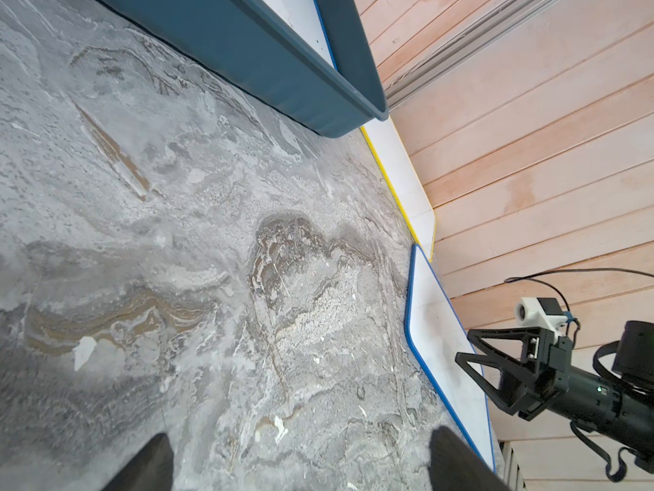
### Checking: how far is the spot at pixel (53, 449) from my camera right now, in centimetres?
10.5 cm.

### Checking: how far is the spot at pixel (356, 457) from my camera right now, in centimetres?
24.1 cm.

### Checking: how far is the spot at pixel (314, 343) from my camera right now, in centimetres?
24.5 cm.

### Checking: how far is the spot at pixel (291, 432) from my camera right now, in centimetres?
19.8 cm.

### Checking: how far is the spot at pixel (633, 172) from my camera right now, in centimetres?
59.2 cm.

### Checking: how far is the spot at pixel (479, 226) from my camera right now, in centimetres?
70.2 cm.

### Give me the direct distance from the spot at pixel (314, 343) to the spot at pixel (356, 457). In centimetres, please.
8.5 cm.

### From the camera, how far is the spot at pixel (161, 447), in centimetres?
8.1 cm.

